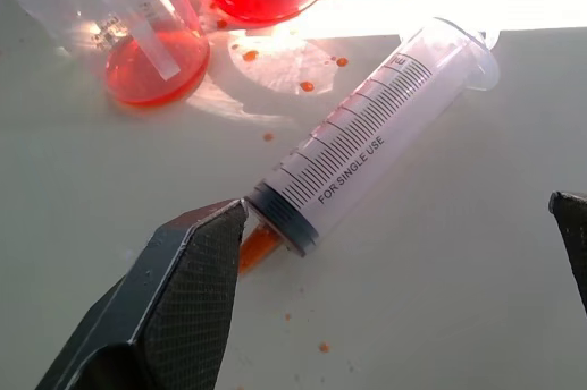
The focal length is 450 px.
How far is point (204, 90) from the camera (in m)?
0.27
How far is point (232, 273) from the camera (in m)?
0.09
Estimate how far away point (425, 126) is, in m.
0.21
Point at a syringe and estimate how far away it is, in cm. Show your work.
Location: (318, 183)
Edges: (328, 117), (381, 176)
Size in pixels = sqrt((381 - 328)**2 + (176 - 117)**2) = 79 px
Physical size ~ 3.6 cm
Depth = focal length * physical size / size in pixels = 450 * 3.6 / 79 = 20.5 cm
